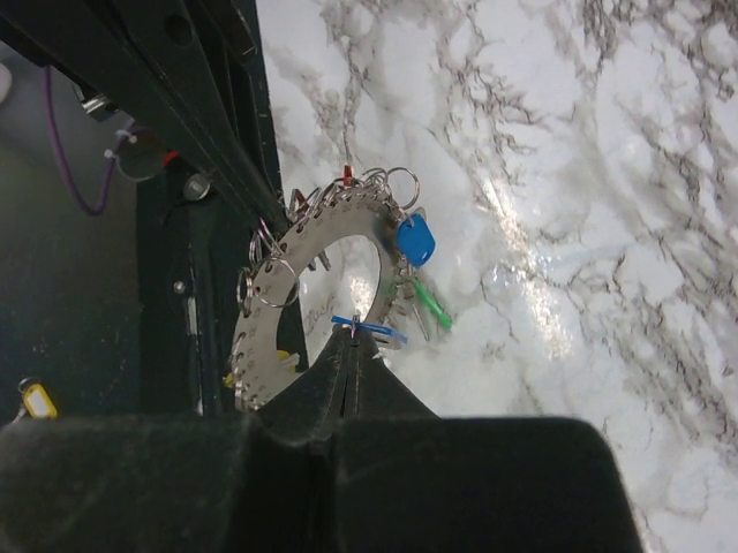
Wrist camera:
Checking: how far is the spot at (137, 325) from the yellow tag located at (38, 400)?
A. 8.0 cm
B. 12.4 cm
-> B. 12.4 cm
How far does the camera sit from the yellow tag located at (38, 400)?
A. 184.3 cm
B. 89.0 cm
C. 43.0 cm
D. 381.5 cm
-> C. 43.0 cm
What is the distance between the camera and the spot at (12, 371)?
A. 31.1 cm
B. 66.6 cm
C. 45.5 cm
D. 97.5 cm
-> C. 45.5 cm
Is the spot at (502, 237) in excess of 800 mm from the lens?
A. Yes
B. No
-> B. No
